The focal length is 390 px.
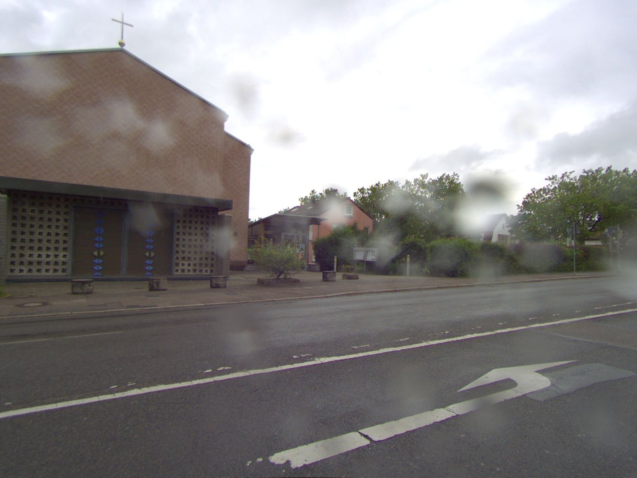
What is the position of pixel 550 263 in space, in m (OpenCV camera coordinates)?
(15.68, 1.58, 27.08)

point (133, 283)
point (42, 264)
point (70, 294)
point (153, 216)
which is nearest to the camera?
point (70, 294)

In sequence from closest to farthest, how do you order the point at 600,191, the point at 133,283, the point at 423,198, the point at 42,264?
1. the point at 133,283
2. the point at 42,264
3. the point at 600,191
4. the point at 423,198

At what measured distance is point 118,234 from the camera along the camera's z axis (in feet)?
59.8

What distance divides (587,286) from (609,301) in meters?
5.12

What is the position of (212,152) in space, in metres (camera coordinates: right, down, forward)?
(-6.71, -5.22, 24.48)

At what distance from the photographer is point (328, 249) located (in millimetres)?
30019

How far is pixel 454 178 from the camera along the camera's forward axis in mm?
69392

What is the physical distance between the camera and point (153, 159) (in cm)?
2244

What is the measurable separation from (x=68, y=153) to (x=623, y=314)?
2338 cm

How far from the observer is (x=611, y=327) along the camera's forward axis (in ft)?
23.7

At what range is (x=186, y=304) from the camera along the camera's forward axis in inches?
416

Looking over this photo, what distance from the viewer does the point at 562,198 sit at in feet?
163

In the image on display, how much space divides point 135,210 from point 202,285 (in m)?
7.13

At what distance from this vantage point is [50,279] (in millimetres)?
15508

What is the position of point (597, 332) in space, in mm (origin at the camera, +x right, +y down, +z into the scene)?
(4798, 1537, 6873)

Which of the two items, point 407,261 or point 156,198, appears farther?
point 407,261

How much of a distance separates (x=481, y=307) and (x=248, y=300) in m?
6.18

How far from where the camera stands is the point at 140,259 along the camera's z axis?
61.4 feet

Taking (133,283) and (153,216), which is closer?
(133,283)

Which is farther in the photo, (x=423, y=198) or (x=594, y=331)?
(x=423, y=198)

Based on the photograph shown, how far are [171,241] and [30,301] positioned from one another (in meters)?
9.50

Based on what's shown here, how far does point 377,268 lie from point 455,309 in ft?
52.2
